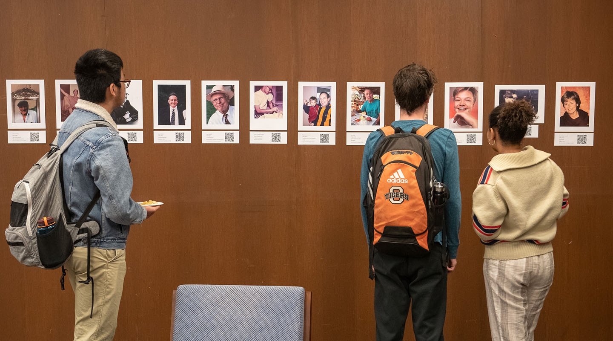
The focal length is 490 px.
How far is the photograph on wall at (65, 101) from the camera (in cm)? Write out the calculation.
Edges: (59, 79), (60, 128)
Actual span ~ 34.1 cm
Span in pixels = sqrt((60 - 59)**2 + (128 - 79)**2) = 49 px
Distance from the camera = focal length * actual span / span in pixels = 490 * 34.1 / 49 = 341.0 cm
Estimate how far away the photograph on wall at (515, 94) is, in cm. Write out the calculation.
Edges: (494, 104), (544, 104)
Actual span ~ 35.2 cm
Span in pixels = 544 - 494 = 50 px
Distance from the camera = focal length * actual span / span in pixels = 490 * 35.2 / 50 = 345.0 cm
